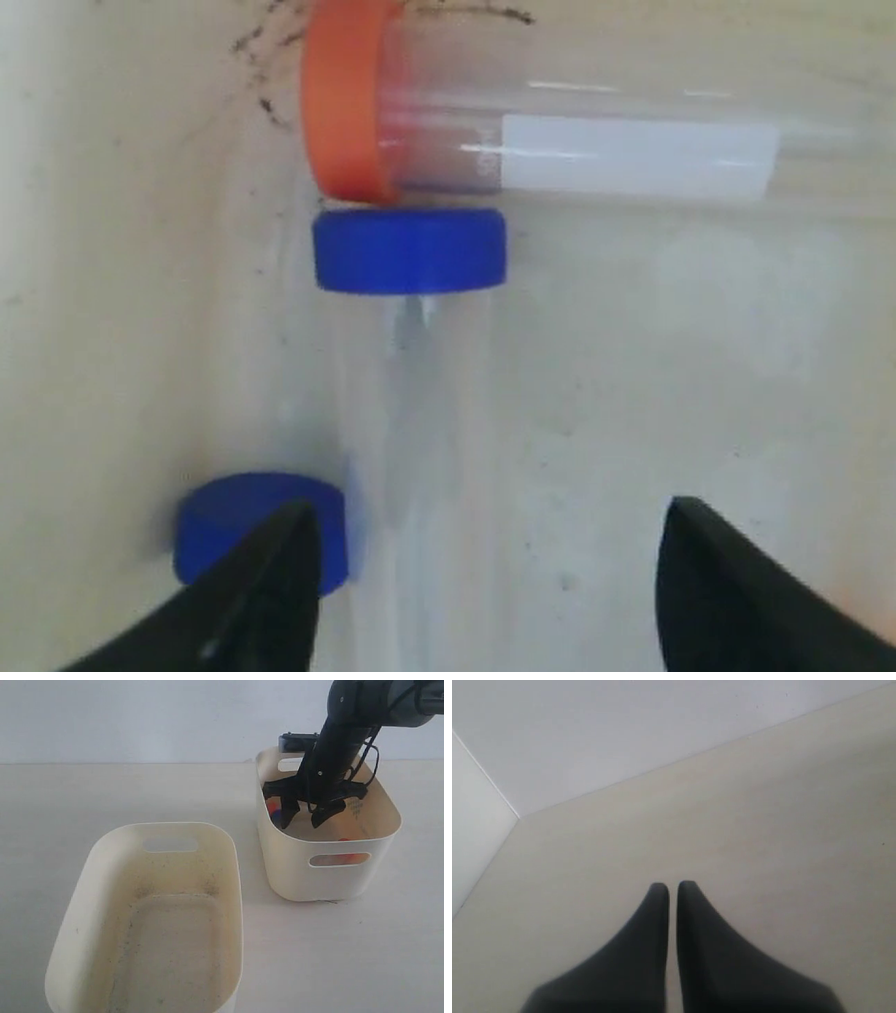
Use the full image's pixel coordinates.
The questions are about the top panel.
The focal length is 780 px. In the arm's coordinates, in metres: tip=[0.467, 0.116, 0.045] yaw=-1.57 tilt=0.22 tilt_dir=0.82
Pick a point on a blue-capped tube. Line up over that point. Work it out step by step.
Blue-capped tube: pixel (411, 368)
Where the gripper would land: (523, 456)
Offset right in the image ≈ -0.024 m
Offset up in the image ≈ 0.018 m
Image right, in the arm's axes = (cos(yaw), sin(yaw)) = (cos(-1.57), sin(-1.57)) = (0.001, -1.000)
Image up, in the arm's axes = (-sin(yaw), cos(yaw)) = (1.000, 0.001)
Move = offset right × image right + offset up × image up = -0.024 × (0.001, -1.000) + 0.018 × (1.000, 0.001) = (0.018, 0.024) m
Target = tip + move = (0.467, 0.116) + (0.018, 0.024) = (0.485, 0.140) m
Distance to move = √(0.018² + 0.024²) = 0.030 m
Lined up already (within 0.02 m)? 0.030 ≥ 0.02, so no
